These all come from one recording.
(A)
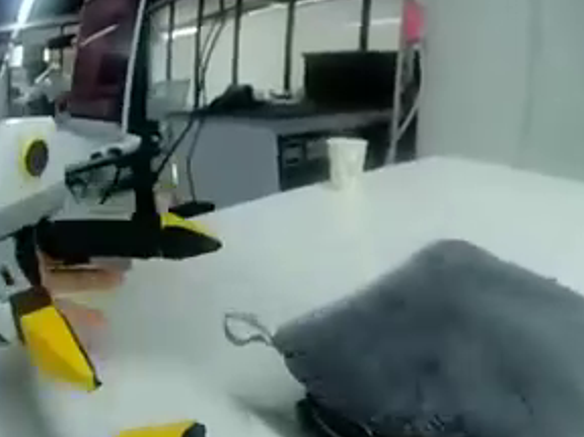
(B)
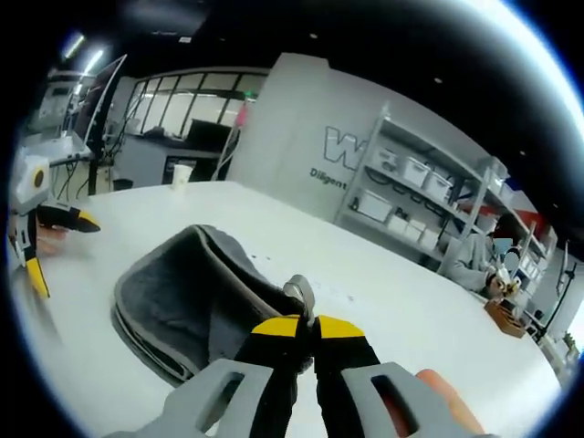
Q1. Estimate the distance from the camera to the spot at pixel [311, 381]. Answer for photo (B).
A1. Seen from the camera, the spot at pixel [311, 381] lies at a depth of 18.4 cm.

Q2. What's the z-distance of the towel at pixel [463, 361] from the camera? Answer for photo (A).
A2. The depth at the towel at pixel [463, 361] is 20.6 cm.

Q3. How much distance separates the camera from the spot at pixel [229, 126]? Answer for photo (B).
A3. Seen from the camera, the spot at pixel [229, 126] lies at a depth of 296.9 cm.

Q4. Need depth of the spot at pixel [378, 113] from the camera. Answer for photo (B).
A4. Judging by eye, the spot at pixel [378, 113] is 222.4 cm from the camera.

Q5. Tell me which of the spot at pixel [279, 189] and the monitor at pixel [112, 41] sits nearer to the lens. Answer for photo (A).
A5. Checking the spot at pixel [279, 189] against the monitor at pixel [112, 41], the one with less depth is the monitor at pixel [112, 41].

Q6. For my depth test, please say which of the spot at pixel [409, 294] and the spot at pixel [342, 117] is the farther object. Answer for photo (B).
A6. Between the spot at pixel [342, 117] and the spot at pixel [409, 294], the one that lies farther from the camera is the spot at pixel [342, 117].

